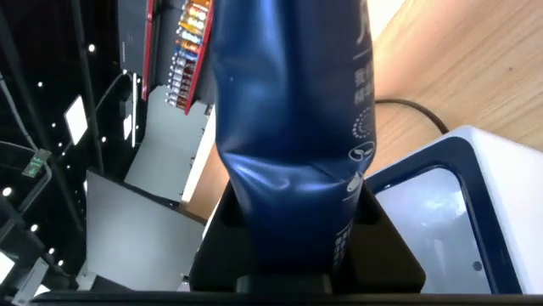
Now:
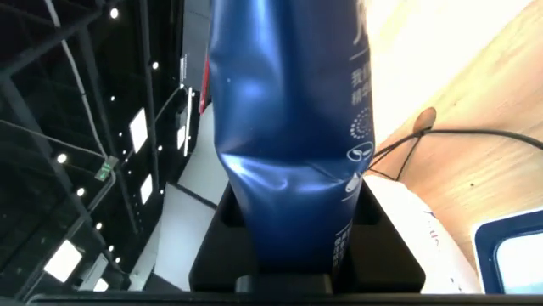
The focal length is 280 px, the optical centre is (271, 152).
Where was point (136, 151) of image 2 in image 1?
[74, 143]
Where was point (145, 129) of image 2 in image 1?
[84, 119]
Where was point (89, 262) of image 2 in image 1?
[25, 268]
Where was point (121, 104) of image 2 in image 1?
[52, 91]
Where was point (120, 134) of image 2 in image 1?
[54, 125]
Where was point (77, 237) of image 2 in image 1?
[7, 242]
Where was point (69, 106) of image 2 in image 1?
out of view
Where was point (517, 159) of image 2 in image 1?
[407, 124]
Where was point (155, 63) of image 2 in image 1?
[91, 45]
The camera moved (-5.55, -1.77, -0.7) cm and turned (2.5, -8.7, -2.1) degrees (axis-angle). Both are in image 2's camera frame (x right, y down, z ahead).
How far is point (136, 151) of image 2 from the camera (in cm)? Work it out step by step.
Match in image 1: (74, 143)
Lens distortion: small
With the camera's turn undone = (74, 143) rotated by (-2.5, 8.7, 2.1) degrees = (132, 150)
Disparity in x = 132 - 136 = -4 px, too small to triangulate
Estimated depth ≈ 400.9 cm
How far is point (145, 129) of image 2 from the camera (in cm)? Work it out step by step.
Match in image 1: (84, 119)
Lens distortion: small
With the camera's turn undone = (84, 119) rotated by (-2.5, 8.7, 2.1) degrees = (142, 128)
Disparity in x = 142 - 145 = -3 px, too small to triangulate
Estimated depth ≈ 405.5 cm
